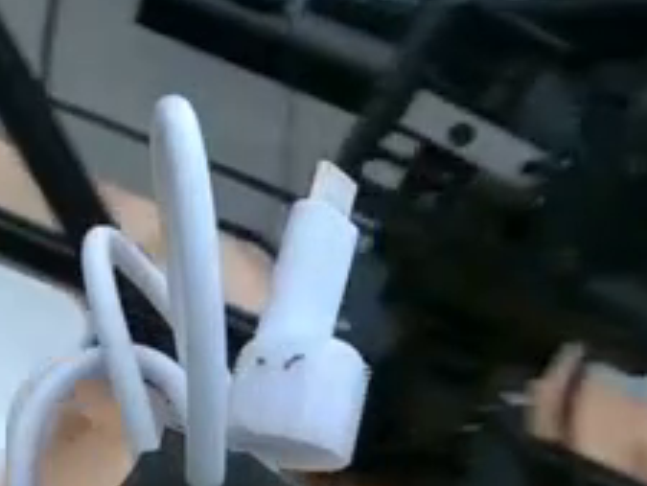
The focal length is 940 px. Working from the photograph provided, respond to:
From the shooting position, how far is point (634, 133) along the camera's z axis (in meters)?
0.239

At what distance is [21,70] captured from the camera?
43.3 cm

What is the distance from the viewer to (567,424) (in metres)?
0.576

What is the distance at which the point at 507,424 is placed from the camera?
0.511 meters

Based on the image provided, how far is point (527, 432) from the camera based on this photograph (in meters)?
0.528

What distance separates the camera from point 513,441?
0.505m

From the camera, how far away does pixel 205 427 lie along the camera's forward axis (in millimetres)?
97

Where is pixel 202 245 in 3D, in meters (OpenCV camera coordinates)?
(-0.013, 0.000, 0.101)

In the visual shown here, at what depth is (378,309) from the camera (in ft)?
1.481

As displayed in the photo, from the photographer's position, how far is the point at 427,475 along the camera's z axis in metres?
0.474
